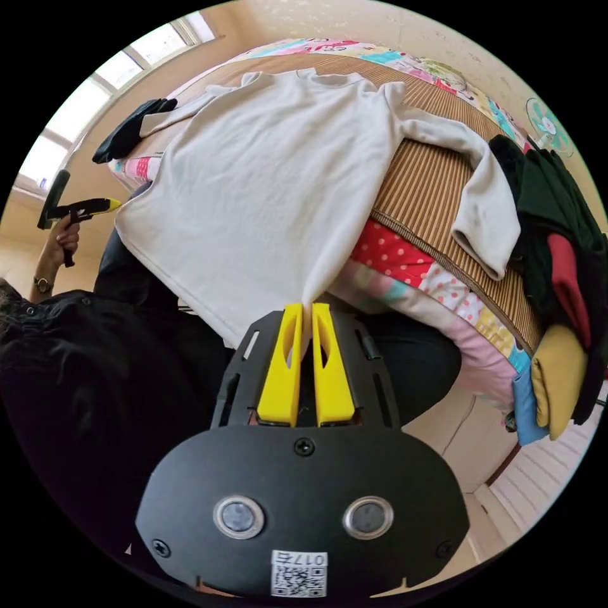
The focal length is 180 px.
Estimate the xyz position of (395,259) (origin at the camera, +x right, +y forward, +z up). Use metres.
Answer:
(0.120, 0.206, 0.065)

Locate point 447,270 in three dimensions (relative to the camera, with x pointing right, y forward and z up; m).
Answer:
(0.193, 0.186, 0.052)

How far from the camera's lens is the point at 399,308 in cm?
22.4

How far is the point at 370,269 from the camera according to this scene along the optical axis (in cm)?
22.2

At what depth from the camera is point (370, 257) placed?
0.216 m

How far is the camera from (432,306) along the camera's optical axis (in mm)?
204

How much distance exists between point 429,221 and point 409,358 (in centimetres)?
18.7

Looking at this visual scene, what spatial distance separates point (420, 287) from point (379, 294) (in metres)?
0.055

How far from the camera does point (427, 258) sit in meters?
0.190

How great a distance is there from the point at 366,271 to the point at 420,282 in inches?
2.92

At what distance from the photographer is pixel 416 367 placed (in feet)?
0.681

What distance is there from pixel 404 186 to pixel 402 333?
0.689ft

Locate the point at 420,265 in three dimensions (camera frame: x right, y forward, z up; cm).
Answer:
(15.2, 19.6, 5.8)

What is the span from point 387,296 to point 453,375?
0.165 metres

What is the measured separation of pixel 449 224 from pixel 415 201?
0.190 ft

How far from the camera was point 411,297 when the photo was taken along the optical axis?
0.209 metres

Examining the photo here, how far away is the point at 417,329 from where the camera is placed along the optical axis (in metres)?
0.226

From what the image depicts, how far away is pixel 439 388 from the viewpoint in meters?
0.196
